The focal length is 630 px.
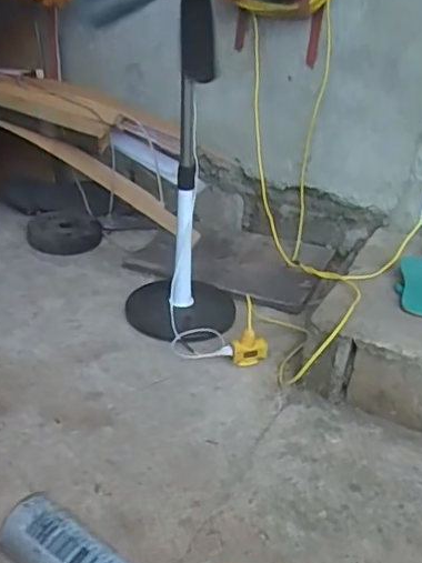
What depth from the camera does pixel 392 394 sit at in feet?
3.98

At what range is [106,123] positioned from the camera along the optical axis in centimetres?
159.1

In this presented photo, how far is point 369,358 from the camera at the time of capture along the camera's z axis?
1211 millimetres

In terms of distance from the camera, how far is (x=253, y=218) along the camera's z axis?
1.89 meters

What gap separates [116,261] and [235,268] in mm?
332

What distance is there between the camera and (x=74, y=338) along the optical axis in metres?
1.42

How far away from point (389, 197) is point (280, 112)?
1.210ft

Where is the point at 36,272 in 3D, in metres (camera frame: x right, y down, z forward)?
(-0.462, -0.021, 1.650)

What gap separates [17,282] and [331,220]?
2.859 ft

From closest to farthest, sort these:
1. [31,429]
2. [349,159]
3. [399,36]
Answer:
[31,429] < [399,36] < [349,159]

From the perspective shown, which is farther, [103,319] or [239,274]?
[239,274]

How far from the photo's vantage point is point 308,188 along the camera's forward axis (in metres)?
1.76

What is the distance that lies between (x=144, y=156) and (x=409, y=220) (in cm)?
71.1

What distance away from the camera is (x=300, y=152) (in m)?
1.74

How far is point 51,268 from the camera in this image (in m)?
1.69

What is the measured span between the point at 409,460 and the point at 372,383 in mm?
160

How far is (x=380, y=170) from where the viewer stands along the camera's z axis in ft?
5.44

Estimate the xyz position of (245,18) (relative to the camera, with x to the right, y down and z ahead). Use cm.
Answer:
(8.7, -65.7, 161.6)

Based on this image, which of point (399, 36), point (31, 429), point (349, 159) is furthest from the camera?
point (349, 159)

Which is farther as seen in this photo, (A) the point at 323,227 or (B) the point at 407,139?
(A) the point at 323,227

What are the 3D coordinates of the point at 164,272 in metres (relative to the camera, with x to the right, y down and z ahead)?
(-0.124, -0.022, 1.690)

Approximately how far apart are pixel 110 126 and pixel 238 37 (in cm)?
41.3
